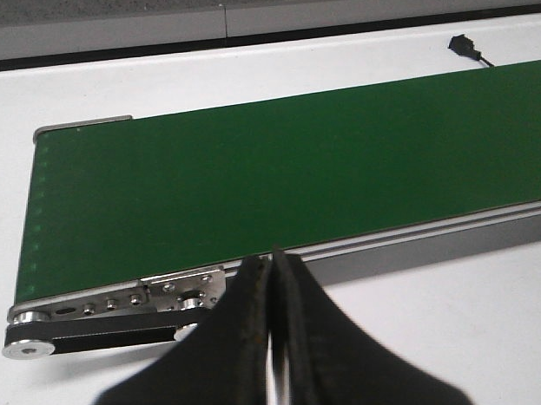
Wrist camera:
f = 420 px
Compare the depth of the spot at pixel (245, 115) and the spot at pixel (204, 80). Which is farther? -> the spot at pixel (204, 80)
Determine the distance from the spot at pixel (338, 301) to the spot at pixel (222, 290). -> 9.8 cm
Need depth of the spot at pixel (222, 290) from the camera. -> 30.2 cm
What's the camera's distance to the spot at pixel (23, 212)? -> 38.3 cm
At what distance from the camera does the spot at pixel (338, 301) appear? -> 34.3 cm
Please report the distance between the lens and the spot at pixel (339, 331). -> 7.9 cm
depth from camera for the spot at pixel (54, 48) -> 49.9 cm
